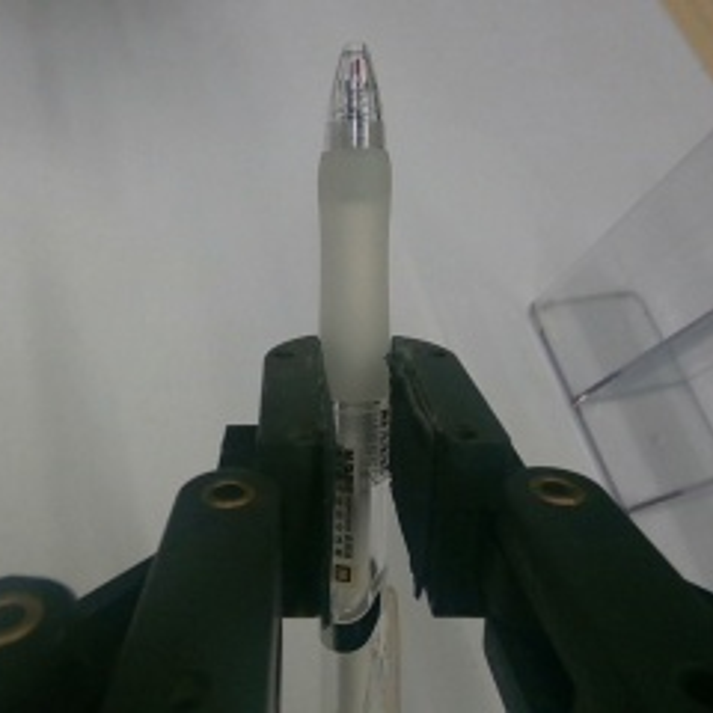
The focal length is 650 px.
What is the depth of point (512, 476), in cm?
7.2
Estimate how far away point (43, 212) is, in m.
0.220
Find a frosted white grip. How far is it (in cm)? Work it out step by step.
Location: (355, 173)
Edge pixels: (355, 150), (355, 402)
Size in pixels = 402 − 150 = 252 px
Actual size ≈ 3.2 cm
Depth = focal length × actual size ÷ size in pixels = 650 × 3.2 ÷ 252 = 8.3 cm
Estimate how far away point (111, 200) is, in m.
0.229
